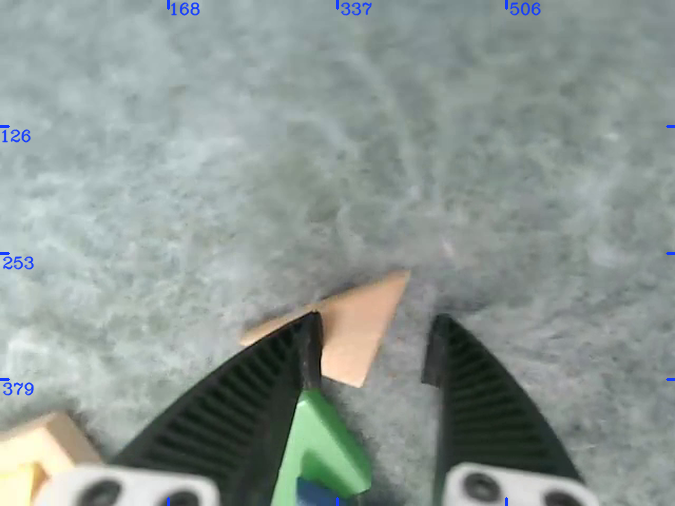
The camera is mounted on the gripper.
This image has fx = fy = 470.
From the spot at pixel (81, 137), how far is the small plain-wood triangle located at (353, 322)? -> 80 millimeters.
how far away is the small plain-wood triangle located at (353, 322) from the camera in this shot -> 121 millimeters.
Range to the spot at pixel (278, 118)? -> 110 millimeters.
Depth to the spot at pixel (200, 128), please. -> 113 millimeters.
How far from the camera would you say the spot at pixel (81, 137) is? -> 116 millimeters.
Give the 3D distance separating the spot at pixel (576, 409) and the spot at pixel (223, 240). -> 103 millimeters.
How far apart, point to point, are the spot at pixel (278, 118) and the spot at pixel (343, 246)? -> 34 millimeters.
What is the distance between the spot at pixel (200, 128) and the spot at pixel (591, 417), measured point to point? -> 125 millimeters.
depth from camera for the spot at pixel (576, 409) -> 127 millimeters.
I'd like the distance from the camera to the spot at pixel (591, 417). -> 128 millimeters.
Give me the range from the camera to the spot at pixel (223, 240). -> 121 millimeters.
